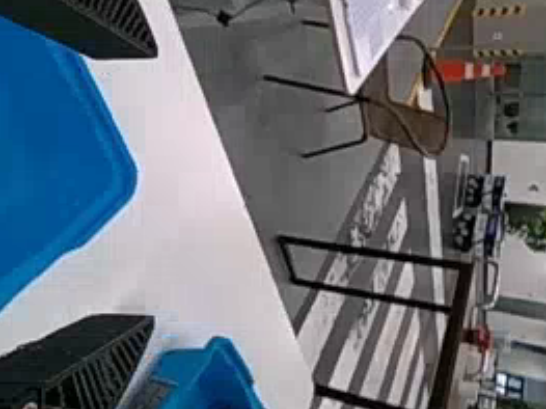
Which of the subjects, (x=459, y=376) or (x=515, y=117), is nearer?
(x=459, y=376)

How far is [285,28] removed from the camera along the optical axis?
2.17 metres

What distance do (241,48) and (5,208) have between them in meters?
1.67

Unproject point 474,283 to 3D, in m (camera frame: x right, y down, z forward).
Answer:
(0.836, 0.329, 1.798)

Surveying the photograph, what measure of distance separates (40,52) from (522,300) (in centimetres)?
940.8

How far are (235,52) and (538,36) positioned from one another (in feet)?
22.16

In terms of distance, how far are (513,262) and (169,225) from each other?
359.56 inches

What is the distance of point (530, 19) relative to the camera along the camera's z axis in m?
6.54

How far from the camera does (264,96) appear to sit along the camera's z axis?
2.08 metres

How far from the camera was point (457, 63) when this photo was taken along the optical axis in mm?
4406

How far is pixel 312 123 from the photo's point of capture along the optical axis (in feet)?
8.24

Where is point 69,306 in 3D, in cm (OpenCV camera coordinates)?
(-18.4, 9.3, 43.4)

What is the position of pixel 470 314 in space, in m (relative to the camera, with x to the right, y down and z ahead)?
(0.777, 0.435, 1.713)

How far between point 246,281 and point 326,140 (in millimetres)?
2106

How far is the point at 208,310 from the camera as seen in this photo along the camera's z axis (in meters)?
0.61

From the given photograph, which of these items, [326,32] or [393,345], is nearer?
[326,32]

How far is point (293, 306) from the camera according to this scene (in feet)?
8.21

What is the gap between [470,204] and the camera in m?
8.04

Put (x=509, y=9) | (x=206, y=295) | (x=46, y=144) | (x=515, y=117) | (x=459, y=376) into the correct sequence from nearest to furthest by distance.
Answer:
(x=46, y=144) → (x=206, y=295) → (x=459, y=376) → (x=509, y=9) → (x=515, y=117)

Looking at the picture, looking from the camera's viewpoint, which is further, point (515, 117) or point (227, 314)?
point (515, 117)

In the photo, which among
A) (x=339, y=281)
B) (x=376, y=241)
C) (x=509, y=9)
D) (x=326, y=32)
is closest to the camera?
(x=326, y=32)

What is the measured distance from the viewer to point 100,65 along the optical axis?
1.412 ft

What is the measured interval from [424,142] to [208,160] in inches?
69.08
